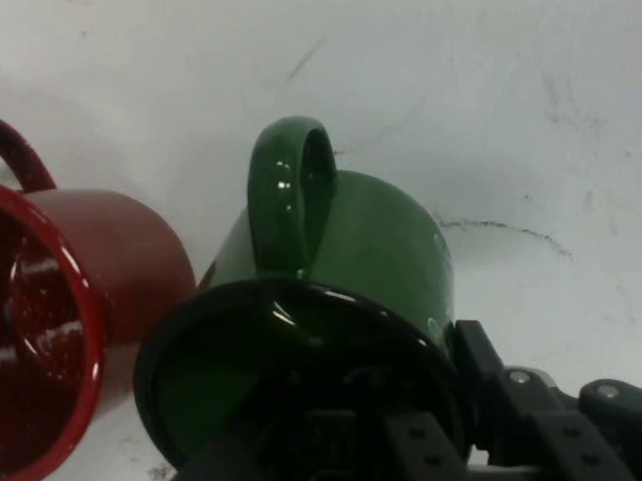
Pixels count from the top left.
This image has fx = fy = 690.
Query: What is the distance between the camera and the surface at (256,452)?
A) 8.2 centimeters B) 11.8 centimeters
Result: B
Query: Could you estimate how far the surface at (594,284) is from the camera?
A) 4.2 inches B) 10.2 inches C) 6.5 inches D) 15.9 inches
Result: B
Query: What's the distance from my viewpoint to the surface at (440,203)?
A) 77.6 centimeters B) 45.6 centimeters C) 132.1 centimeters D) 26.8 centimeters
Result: D
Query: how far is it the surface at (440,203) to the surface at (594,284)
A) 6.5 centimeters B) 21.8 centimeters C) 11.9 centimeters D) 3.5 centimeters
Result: A
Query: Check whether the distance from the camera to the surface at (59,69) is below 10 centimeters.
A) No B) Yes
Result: A
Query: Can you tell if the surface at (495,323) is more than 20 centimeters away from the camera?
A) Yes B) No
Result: A
